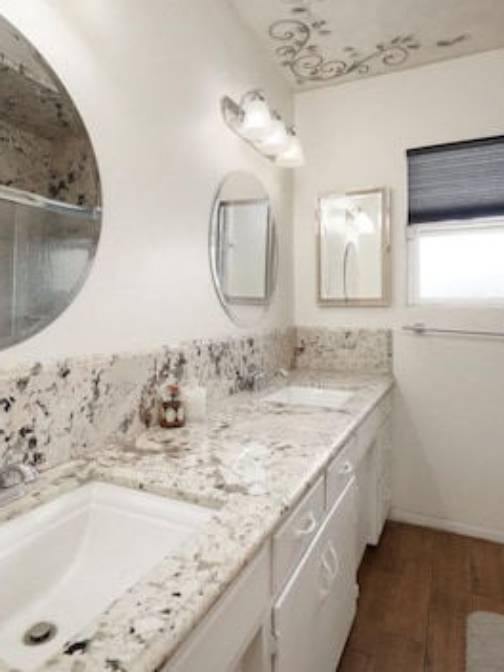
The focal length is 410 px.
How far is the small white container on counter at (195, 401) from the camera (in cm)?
135.2
